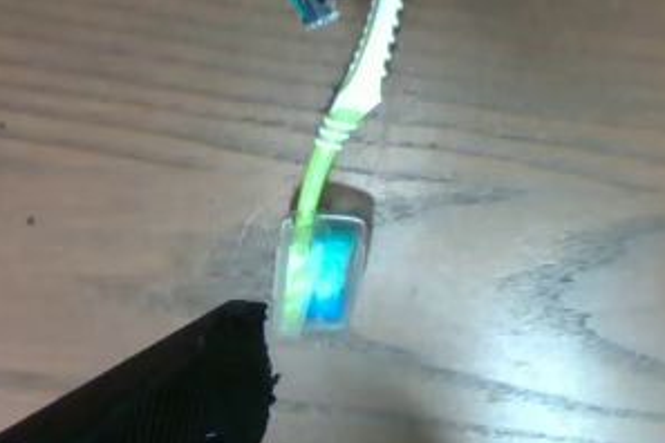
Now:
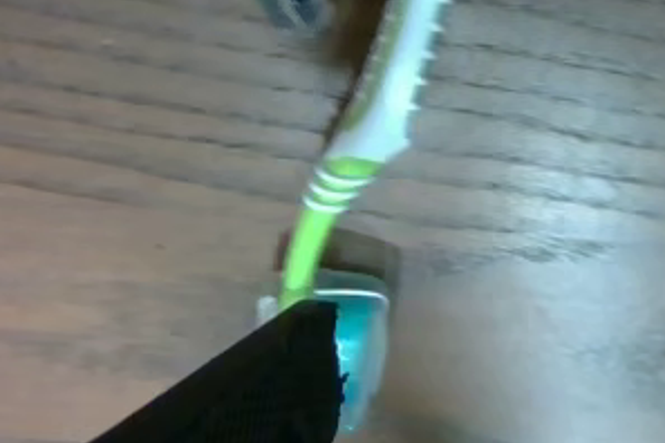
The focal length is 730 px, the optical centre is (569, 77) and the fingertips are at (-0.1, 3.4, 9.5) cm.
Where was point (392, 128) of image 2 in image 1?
[372, 87]
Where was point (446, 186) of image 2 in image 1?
[406, 148]
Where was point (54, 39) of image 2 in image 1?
[167, 55]
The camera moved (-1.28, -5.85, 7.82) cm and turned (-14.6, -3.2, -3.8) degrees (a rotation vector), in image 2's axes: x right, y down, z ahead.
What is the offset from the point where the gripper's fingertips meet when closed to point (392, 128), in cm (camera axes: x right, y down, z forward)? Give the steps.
Match in image 1: (372, 87)
Lens distortion: small
Without the rotation = (372, 87) rotated by (14.6, 3.2, 3.8) degrees = (416, -113)
Parallax in y = -113 - 128 = -241 px
Pixels from centre = -113 - 77 = -190 px
Depth = (focal length × move down - pixels from centre × move ahead) / parallax = (730 × (-5.85) - (-190) × 7.82) / (-241) = (-4270.5 - (-1485.8)) / (-241) = -2784.7 / (-241) = 11.6 cm
Right of the camera = (x - centre x) × depth / focal length = (392 - 569) × 11.6 / 730 = -2.8 cm
Down from the camera = (y - centre y) × depth / focal length = (128 - 77) × 11.6 / 730 = 0.8 cm
From the fingertips = (right, down, depth) - fingertips = (-2.8, 0.8, 11.6) - (-0.1, 3.4, 9.5) = (-2.7, -2.6, 2.1) cm
Would closing now pinch that exact spot? no
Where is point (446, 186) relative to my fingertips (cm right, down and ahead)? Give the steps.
Match in image 1: (406, 148)
Lens distortion: small
Without the rotation = (406, 148) rotated by (14.6, 3.2, 3.8) degrees = (449, -49)
Parallax in y = -49 - 186 = -235 px
Pixels from centre = -49 - 77 = -126 px
Depth = (focal length × move down - pixels from centre × move ahead) / parallax = (730 × (-5.85) - (-126) × 7.82) / (-235) = (-4270.5 - (-985.32)) / (-235) = -3285.18 / (-235) = 14.0 cm
Right of the camera = (x - centre x) × depth / focal length = (446 - 569) × 14.0 / 730 = -2.4 cm
Down from the camera = (y - centre y) × depth / focal length = (186 - 77) × 14.0 / 730 = 2.1 cm
From the fingertips = (right, down, depth) - fingertips = (-2.4, 2.1, 14.0) - (-0.1, 3.4, 9.5) = (-2.3, -1.3, 4.5) cm
Would closing now pinch that exact spot? no
